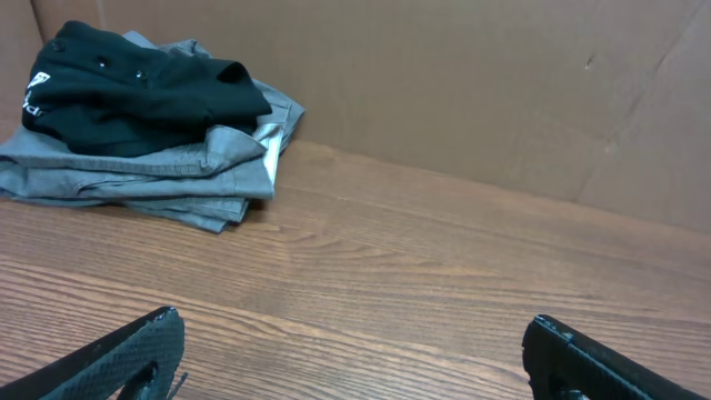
viewer distance to point [438, 107] (millimeters)	563
depth reading for point [626, 161] (millimeters)	584
point [600, 193] range from camera (millimeters)	618
closest between point [219, 337] and point [221, 206]	point [219, 337]
sensor-to-point [444, 261] distance (millimeters)	410
point [448, 279] depth from viewpoint (millimeters)	384
